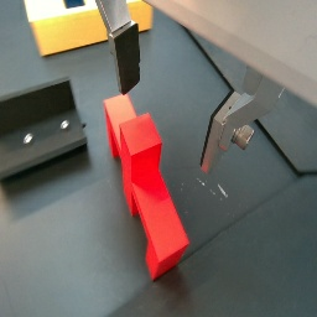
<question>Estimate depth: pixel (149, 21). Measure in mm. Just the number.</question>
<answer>421</answer>
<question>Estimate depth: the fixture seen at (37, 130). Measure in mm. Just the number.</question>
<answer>282</answer>
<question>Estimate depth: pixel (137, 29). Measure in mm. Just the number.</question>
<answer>147</answer>
